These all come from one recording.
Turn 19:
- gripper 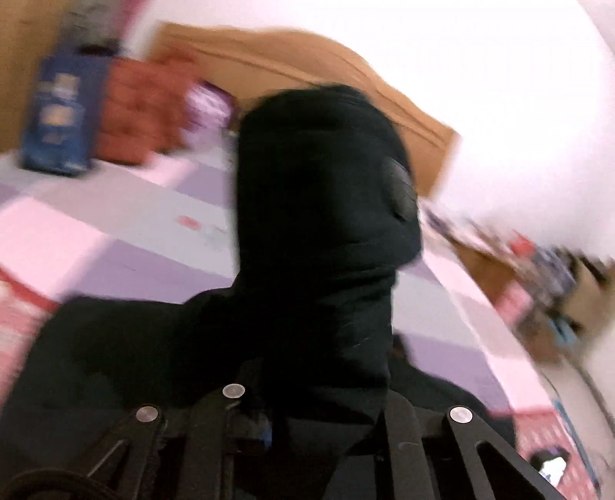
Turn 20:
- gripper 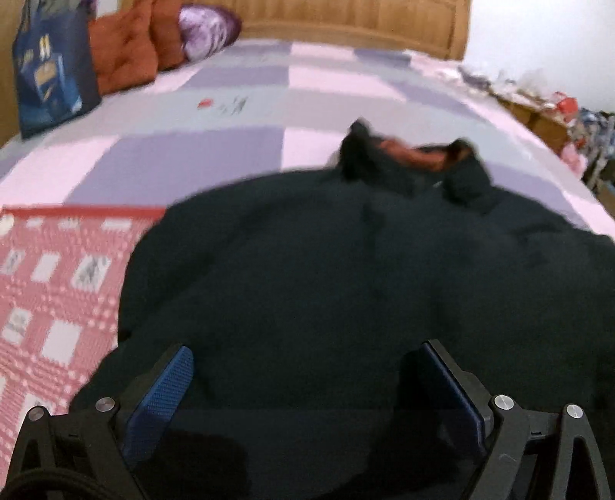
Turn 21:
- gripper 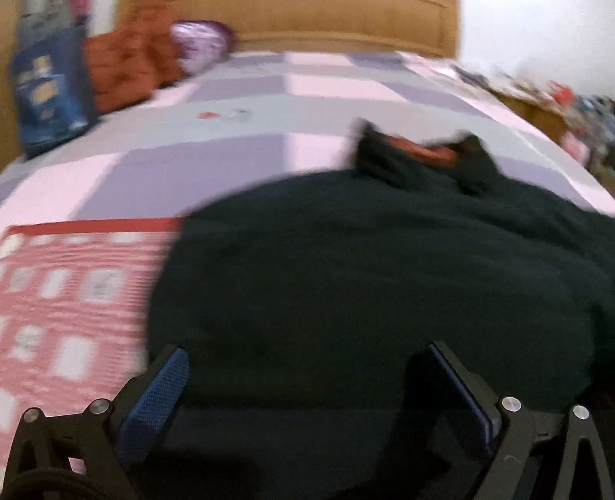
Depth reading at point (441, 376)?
About 7.8 cm.

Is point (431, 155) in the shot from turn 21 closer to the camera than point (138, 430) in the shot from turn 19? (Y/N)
N.

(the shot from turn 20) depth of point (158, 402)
About 6.8 cm.

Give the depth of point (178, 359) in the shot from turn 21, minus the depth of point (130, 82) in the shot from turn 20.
-29.6 cm.

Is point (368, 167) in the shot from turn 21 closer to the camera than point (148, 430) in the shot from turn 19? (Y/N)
N.

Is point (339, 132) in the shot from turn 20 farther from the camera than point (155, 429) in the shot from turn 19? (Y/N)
Y.

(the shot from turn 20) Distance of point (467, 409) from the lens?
About 5.6 cm.

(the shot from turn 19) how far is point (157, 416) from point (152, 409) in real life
About 0.4 cm.

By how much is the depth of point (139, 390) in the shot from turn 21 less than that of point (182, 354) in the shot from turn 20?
3.0 cm.

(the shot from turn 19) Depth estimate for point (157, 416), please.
About 5.7 cm.

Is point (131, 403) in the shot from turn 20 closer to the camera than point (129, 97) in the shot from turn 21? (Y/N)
Y.

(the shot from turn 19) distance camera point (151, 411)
About 5.8 cm.

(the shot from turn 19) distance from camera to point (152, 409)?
About 5.9 cm.

